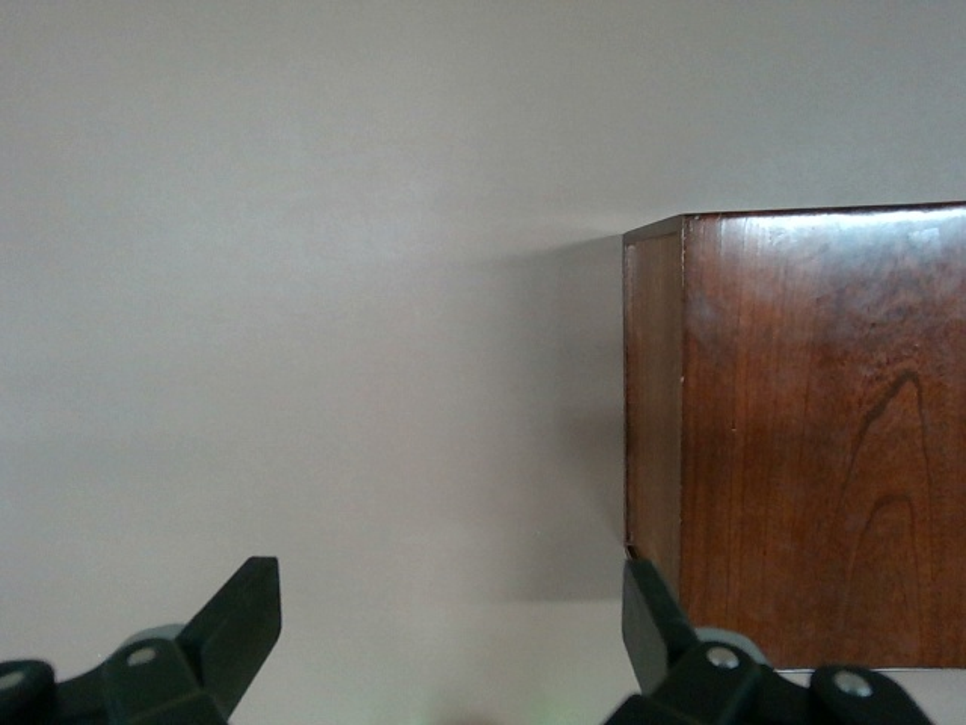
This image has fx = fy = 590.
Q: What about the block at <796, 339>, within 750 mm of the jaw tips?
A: yep
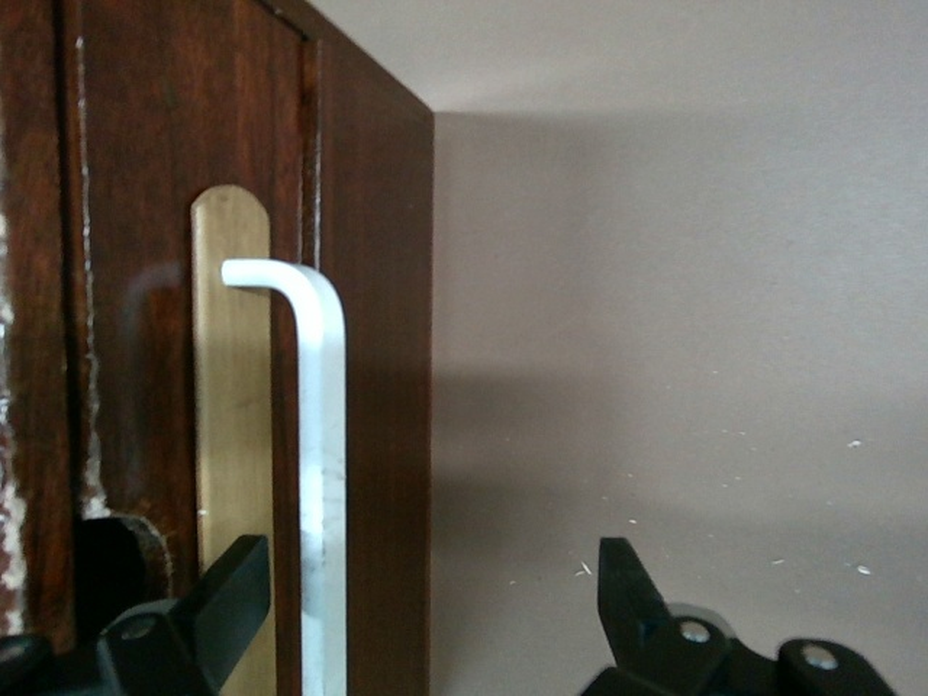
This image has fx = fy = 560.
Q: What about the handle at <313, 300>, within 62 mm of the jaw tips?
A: nope
